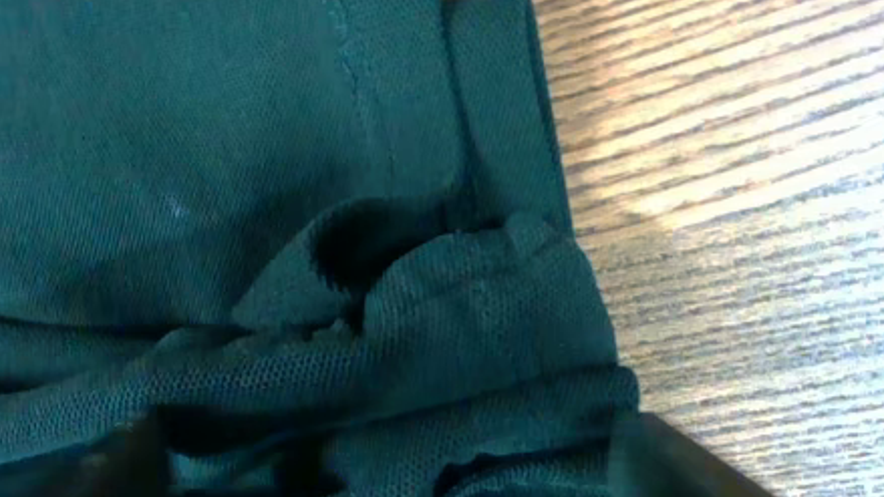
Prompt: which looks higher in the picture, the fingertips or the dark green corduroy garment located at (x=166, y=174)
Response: the dark green corduroy garment located at (x=166, y=174)

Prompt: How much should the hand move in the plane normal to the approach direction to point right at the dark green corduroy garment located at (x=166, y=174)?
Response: left 1.9 in, up 0.9 in

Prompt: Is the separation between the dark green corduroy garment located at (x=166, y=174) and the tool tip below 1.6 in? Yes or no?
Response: no

